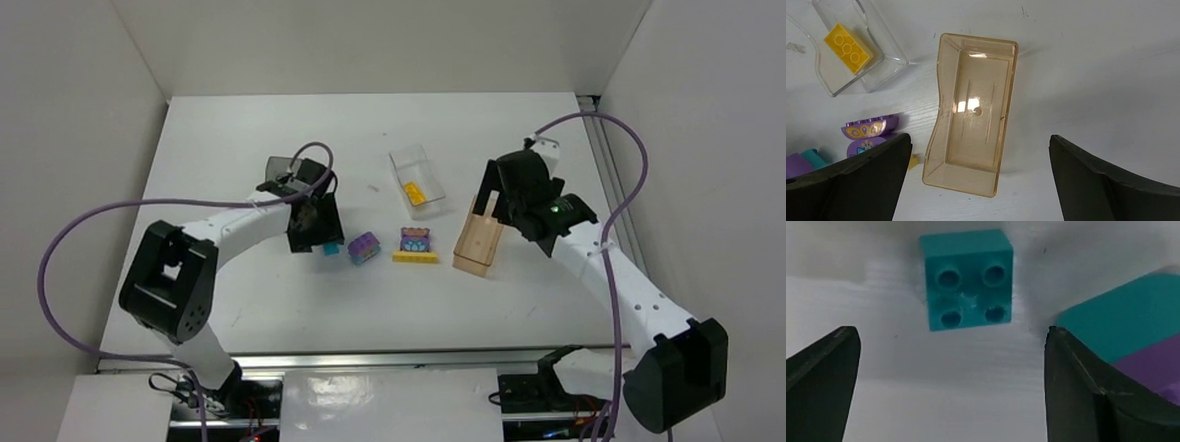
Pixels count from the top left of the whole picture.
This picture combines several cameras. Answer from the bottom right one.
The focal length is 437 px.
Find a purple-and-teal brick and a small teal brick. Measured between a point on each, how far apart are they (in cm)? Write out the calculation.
Purple-and-teal brick: at (1177, 336), depth ≈ 15.2 cm
Small teal brick: at (966, 277), depth ≈ 15.4 cm
Difference across the image ≈ 7.7 cm
Depth difference = 15.4 − 15.2 = 0.2 cm
Total distance = √(difference across the image² + depth difference²) = √(7.7² + 0.2²) = 7.7 cm
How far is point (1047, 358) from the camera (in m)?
0.136
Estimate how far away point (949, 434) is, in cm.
21.6
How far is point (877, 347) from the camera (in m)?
0.184
